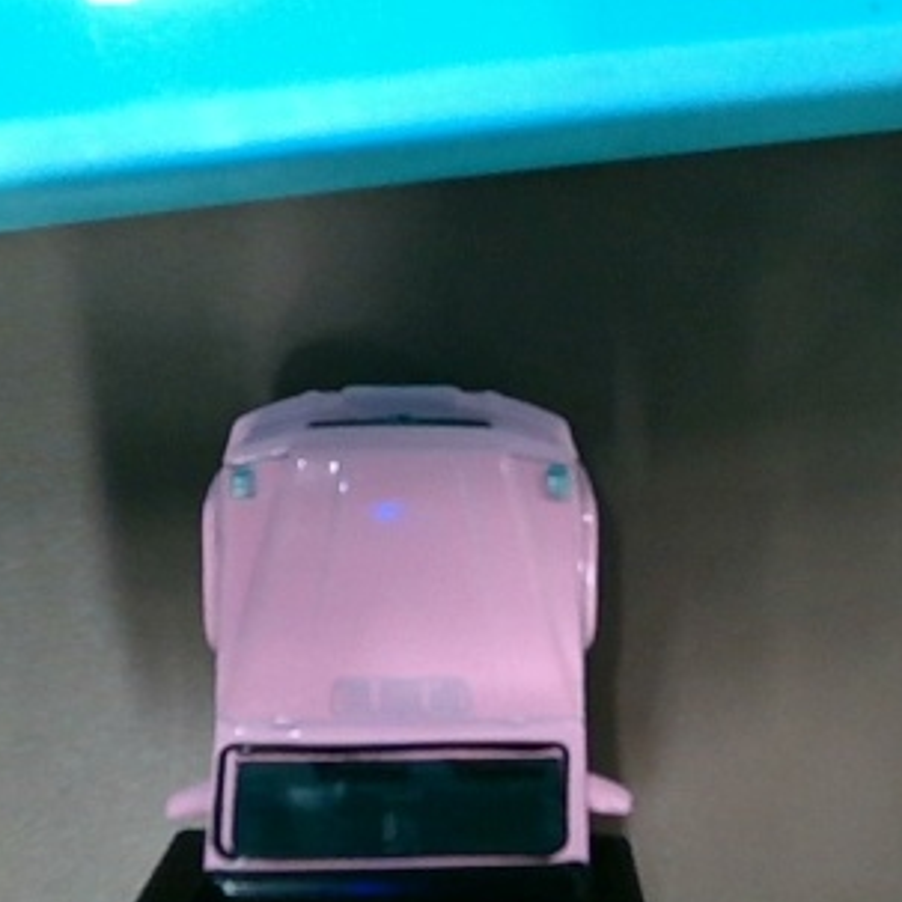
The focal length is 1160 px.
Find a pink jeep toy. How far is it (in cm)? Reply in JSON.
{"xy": [400, 534], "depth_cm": 15.2}
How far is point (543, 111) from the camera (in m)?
0.113
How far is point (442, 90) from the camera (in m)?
0.110
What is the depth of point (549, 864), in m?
0.143
